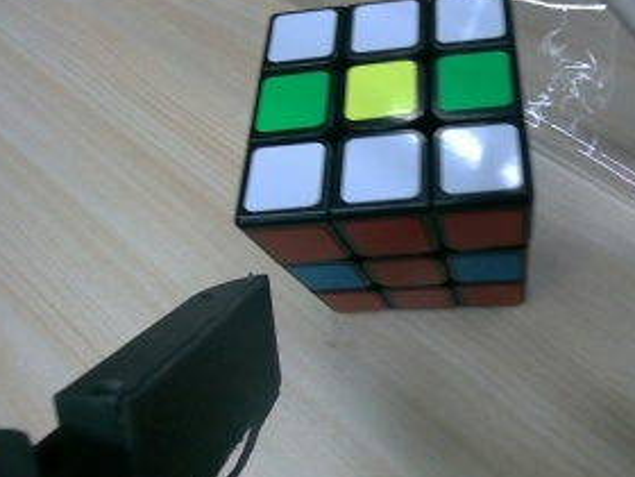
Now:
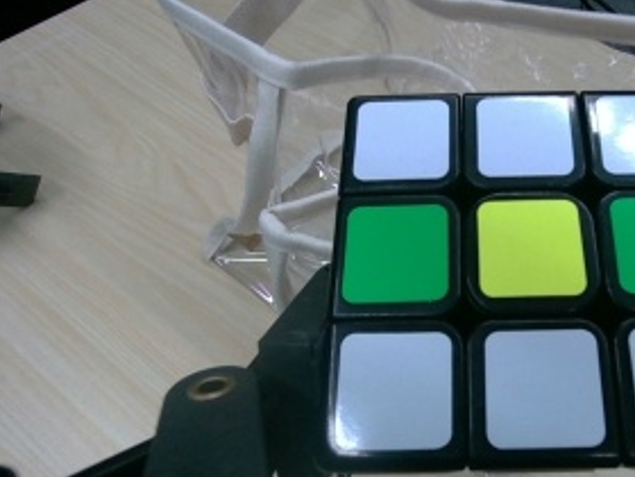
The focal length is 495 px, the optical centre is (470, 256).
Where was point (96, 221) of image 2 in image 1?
out of view
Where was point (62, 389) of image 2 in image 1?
[34, 157]
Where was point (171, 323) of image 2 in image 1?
[190, 63]
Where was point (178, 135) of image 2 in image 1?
out of view
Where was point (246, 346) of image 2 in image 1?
hidden
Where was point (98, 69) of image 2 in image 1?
out of view
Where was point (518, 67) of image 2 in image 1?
out of view
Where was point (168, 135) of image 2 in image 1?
out of view
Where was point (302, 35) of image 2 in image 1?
out of view
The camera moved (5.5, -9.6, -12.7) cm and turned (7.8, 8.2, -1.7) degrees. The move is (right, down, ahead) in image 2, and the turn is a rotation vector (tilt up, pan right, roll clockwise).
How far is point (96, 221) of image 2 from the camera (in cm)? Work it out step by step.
Same point in image 1: out of view, so can't triangulate
Depth: about 34.5 cm
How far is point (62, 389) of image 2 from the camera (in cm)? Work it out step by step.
Same point in image 1: (34, 157)
Lens distortion: small
Without the rotation = (34, 157) rotated by (-7.8, -8.2, 1.7) degrees = (-96, 200)
Shift in y = 200 - 389 = -189 px
Pixels from centre = 200 - 256 = -56 px
Depth = (focal length * move down - pixels from centre * move ahead) / shift = (495 * (-9.6) - (-56) * (-12.7)) / (-189) = (-4752 - 711.2) / (-189) = -5463.2 / (-189) = 28.9 cm
